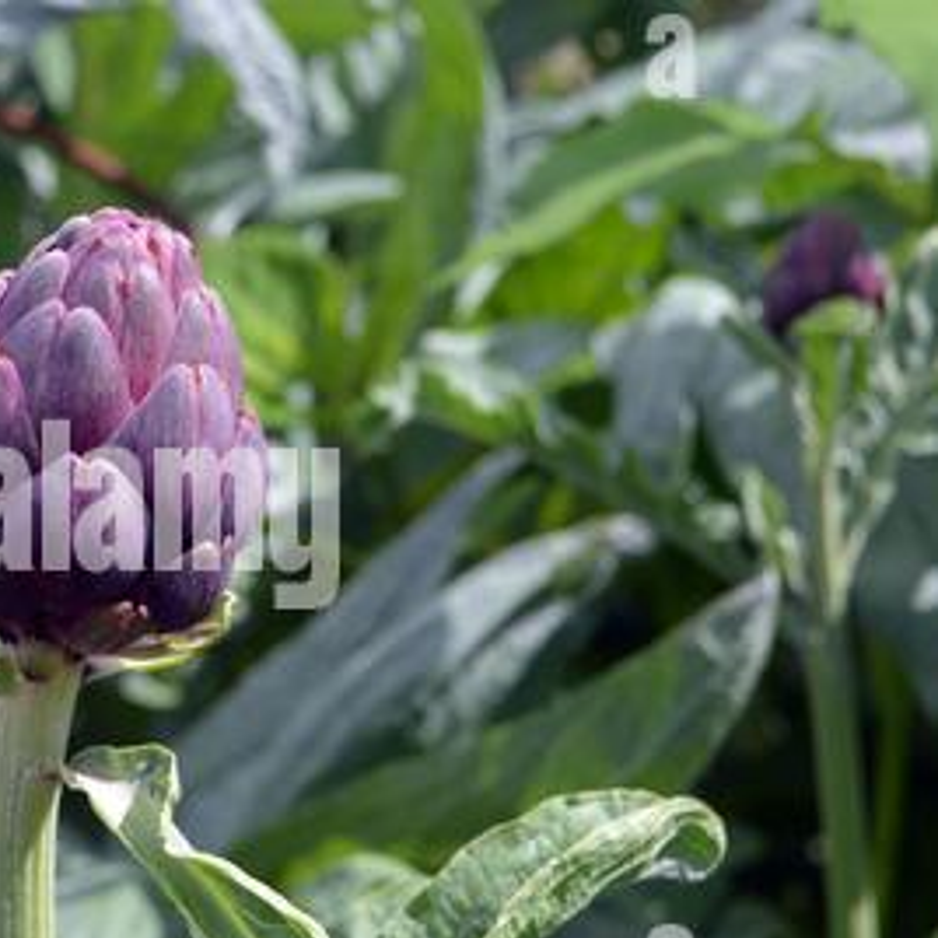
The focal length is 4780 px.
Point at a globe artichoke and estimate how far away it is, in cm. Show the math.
Location: (85, 446)
Endpoints: (47, 642), (134, 215)
Size in the image = sqrt((134 - 47)**2 + (642 - 215)**2) = 436 px
True size ~ 10.1 cm
Distance from the camera = focal length * true size / size in the image = 4780 * 10.1 / 436 = 110.7 cm
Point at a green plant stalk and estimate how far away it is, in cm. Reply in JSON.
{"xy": [838, 764], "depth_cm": 164.1}
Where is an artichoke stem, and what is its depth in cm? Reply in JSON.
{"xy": [22, 852], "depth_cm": 115.9}
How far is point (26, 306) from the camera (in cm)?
111.2
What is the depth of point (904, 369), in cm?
168.2
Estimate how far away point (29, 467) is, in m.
1.114
